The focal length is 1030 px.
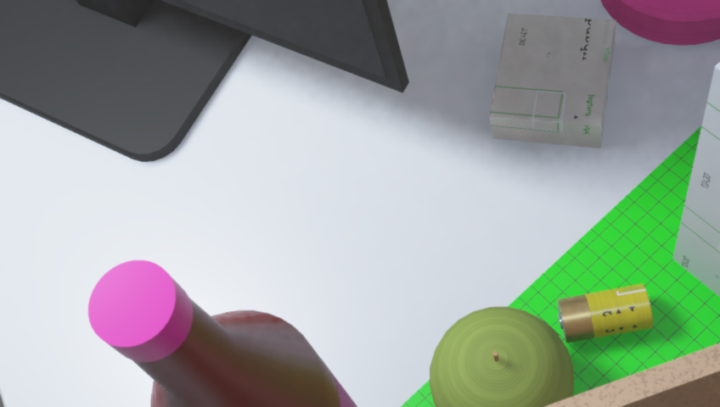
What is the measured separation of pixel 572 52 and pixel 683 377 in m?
0.33

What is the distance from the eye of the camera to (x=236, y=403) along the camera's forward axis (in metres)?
0.39

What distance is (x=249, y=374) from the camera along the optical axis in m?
0.39

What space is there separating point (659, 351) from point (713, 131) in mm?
174

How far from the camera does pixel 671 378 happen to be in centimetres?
37.1

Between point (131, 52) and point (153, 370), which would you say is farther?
point (131, 52)

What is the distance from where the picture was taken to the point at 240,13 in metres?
0.62

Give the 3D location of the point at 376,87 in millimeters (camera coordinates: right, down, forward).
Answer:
(11, -80, 710)

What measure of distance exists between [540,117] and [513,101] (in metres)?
0.02

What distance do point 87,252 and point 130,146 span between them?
0.08 meters

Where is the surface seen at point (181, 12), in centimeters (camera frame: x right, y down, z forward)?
(-13.2, -14.1, 75.9)

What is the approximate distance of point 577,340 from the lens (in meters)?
0.59

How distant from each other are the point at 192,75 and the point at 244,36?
47 millimetres

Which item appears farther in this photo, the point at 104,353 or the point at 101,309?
the point at 104,353

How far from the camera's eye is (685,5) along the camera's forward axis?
0.65 meters

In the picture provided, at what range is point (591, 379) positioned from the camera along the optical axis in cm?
59.6

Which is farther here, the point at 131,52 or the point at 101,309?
the point at 131,52

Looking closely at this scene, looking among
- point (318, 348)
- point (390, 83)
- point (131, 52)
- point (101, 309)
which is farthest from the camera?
point (131, 52)

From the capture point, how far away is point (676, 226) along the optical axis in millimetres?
626

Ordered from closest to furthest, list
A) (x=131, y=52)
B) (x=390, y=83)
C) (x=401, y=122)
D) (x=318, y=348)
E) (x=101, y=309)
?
(x=101, y=309) < (x=390, y=83) < (x=318, y=348) < (x=401, y=122) < (x=131, y=52)

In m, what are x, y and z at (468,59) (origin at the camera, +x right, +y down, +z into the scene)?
(0.074, -0.099, 0.706)

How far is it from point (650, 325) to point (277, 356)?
0.27 meters

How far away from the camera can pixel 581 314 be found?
0.59 meters
